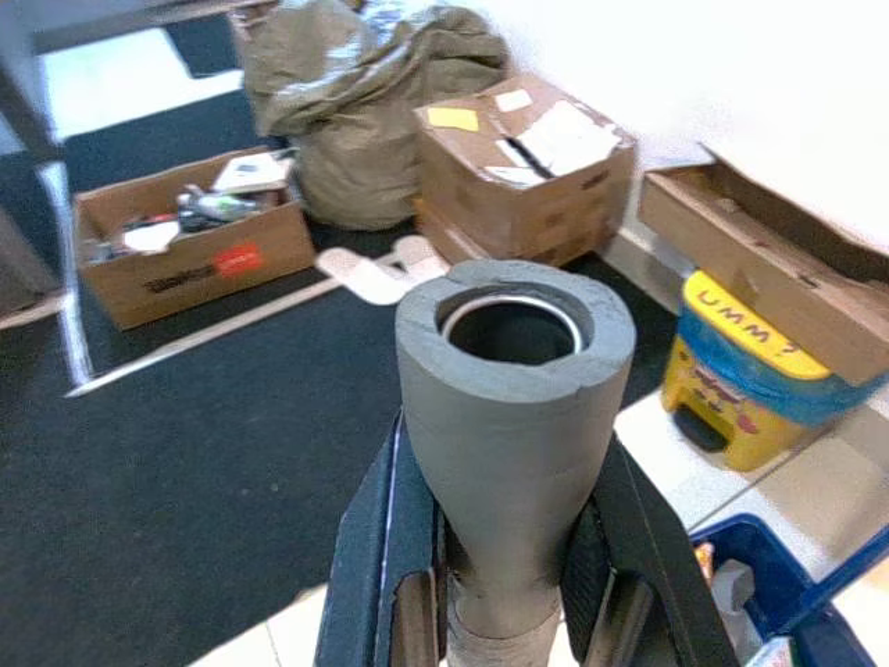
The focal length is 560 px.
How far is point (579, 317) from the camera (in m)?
0.070
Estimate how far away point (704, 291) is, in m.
0.806
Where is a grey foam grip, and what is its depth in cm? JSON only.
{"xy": [510, 437], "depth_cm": 6.0}
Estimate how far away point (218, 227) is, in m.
1.130
